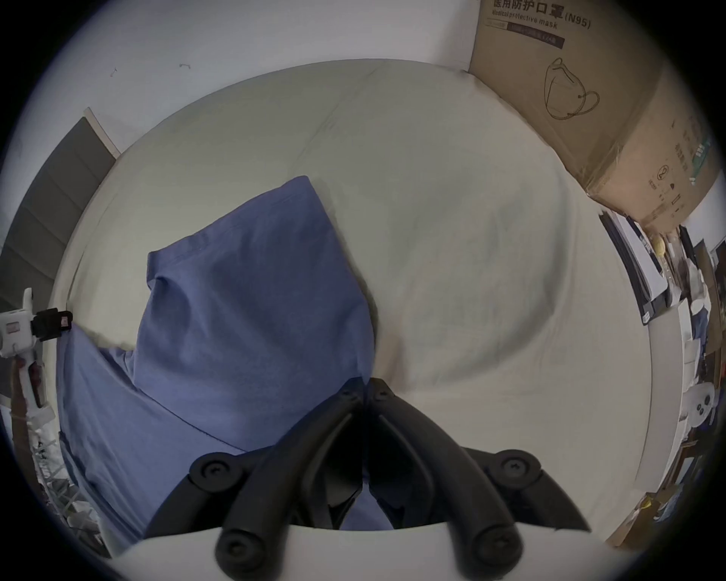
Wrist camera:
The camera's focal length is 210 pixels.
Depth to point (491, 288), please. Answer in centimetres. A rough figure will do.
about 13 centimetres

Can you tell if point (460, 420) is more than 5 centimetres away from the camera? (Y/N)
Y

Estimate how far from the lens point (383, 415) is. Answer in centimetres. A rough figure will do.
about 7 centimetres

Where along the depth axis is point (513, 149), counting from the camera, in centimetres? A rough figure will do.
about 19 centimetres

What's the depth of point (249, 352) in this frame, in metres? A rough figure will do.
about 0.15 metres

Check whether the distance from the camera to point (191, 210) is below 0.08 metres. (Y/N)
N

